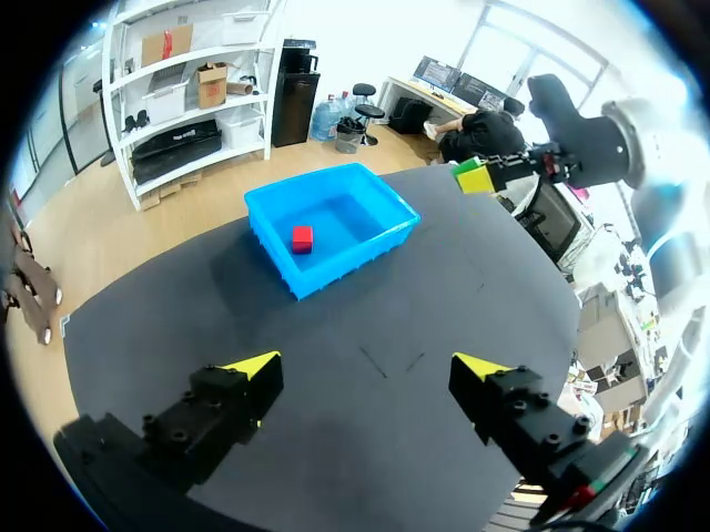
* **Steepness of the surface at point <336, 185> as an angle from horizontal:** 87 deg
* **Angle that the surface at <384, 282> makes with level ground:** 0 deg
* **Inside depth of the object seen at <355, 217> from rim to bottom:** 6.9 centimetres
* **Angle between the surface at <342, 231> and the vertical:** 88 deg
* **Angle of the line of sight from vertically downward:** 38 deg
